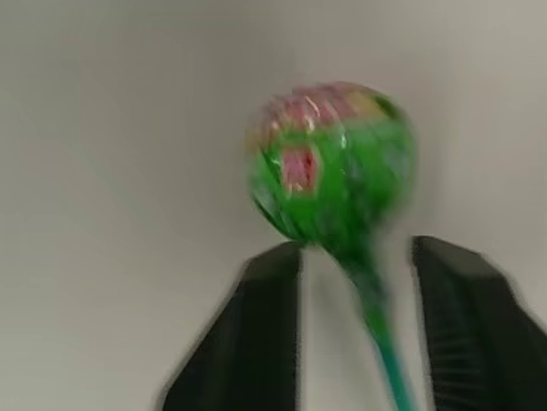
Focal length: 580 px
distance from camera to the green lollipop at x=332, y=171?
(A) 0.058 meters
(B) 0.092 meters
B
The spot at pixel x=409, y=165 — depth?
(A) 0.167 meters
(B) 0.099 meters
B
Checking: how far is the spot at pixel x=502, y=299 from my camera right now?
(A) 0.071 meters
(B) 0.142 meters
A
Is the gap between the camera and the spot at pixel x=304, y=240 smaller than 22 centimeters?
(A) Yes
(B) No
A
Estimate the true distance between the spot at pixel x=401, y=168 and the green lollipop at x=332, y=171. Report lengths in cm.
1.3 centimeters
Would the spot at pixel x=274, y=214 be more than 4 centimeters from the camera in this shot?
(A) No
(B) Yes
B
